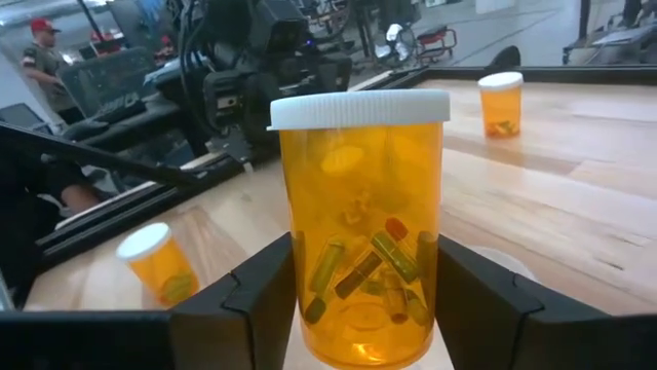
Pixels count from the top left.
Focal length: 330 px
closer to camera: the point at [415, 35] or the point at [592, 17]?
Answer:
The point at [592, 17] is in front.
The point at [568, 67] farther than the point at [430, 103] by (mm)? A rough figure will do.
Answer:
by 399 millimetres
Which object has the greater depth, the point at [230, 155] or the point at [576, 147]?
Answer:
It would be the point at [230, 155].
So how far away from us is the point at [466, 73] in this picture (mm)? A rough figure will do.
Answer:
605 millimetres.
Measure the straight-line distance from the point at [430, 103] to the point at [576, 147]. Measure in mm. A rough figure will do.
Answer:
It's about 341 millimetres.
